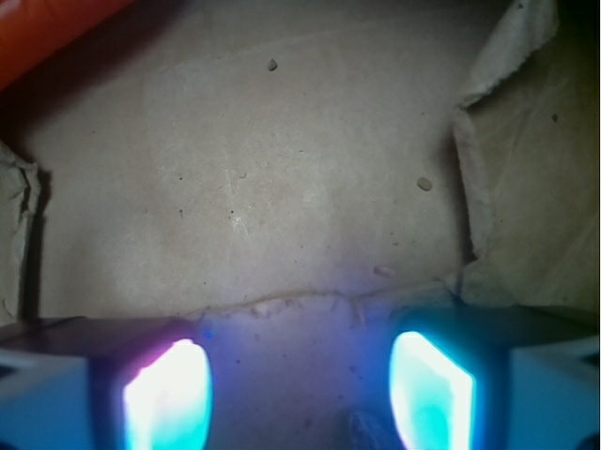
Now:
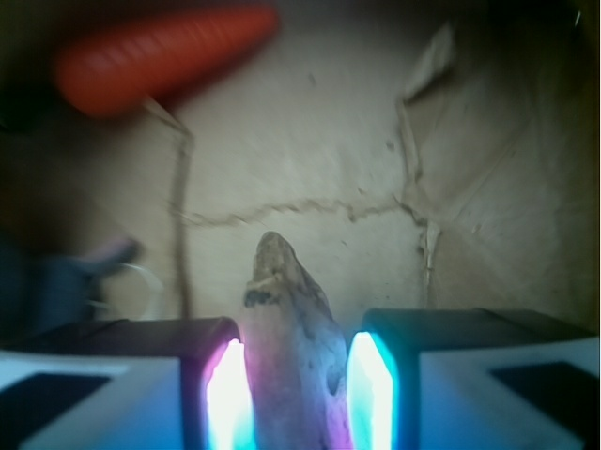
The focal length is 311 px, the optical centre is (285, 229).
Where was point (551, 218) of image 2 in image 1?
out of view
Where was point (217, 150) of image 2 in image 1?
[97, 203]
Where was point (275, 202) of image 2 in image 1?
[218, 301]
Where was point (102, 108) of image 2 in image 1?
out of view
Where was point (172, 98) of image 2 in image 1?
[13, 110]
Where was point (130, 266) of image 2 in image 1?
out of view
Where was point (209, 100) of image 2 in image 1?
[78, 108]
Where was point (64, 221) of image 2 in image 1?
out of view
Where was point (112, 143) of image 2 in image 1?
out of view
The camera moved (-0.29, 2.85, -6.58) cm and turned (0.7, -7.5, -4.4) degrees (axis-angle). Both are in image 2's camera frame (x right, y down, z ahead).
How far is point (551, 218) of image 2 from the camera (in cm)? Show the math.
Match in image 1: out of view, so can't triangulate
Depth by eye ≈ 11.3 cm
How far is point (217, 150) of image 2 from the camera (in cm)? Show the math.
Match in image 1: (97, 203)
Lens distortion: small
With the camera's turn undone = (97, 203) rotated by (-0.7, 7.5, 4.4) degrees = (151, 197)
Disparity in x = 151 - 217 = -66 px
Pixels from centre = 151 - 285 = -134 px
Depth = (focal length · move right - pixels from centre · move ahead) / disparity = (311 · (-0.29) - (-134) · (-6.58)) / (-66) = (-90.19 - 881.72) / (-66) = -971.91 / (-66) = 14.7 cm
